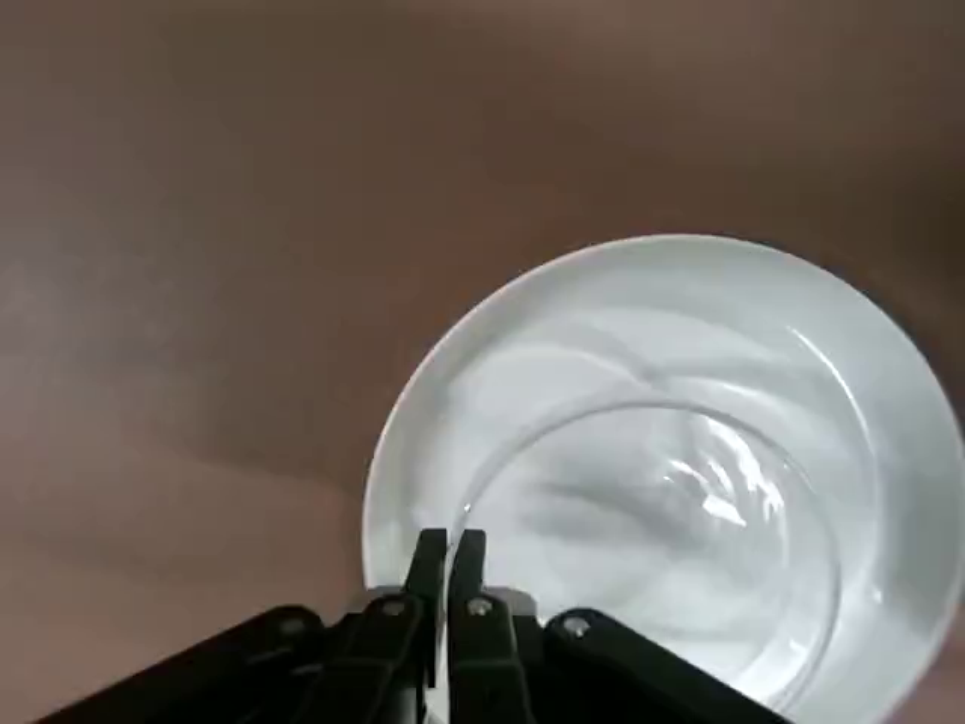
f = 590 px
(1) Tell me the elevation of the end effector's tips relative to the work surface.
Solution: The drop is 3.7 centimetres.
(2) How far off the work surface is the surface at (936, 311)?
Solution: It's 0.0 centimetres up.
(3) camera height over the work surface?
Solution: It's 18.4 centimetres up.
